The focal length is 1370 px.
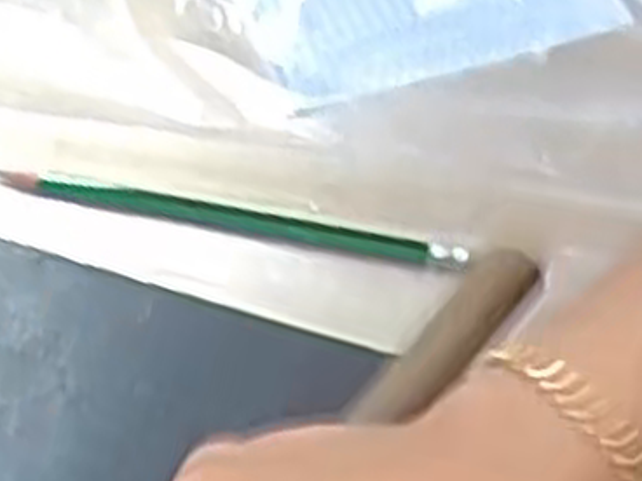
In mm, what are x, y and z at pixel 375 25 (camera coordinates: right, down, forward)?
(21, -82, 523)

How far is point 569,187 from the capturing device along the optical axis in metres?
0.48

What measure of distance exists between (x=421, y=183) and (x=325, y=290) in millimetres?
50

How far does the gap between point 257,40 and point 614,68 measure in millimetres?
134

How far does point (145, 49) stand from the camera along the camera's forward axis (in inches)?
19.99

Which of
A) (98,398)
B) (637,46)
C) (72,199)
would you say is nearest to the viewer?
(98,398)

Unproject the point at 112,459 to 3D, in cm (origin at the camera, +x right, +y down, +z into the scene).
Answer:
(-6.2, 6.5, 40.6)

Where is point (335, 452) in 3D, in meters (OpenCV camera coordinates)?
(0.003, 0.050, 0.324)

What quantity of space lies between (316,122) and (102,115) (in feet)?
0.25

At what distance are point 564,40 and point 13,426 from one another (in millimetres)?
253

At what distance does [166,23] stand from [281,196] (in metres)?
0.09

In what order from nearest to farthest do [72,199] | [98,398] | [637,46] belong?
[98,398]
[72,199]
[637,46]

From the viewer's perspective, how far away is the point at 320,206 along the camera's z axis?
0.48 m

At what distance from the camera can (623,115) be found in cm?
50.5

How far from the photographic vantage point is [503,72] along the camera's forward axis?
1.678 feet

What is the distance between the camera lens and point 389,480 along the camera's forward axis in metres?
0.32

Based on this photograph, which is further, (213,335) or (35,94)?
(35,94)

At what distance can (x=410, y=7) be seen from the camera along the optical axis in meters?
0.52

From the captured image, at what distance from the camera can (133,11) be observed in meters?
0.52

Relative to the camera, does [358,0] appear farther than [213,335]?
Yes

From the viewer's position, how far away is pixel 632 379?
324mm

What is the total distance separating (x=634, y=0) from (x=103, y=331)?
24.8cm

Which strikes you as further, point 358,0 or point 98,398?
point 358,0
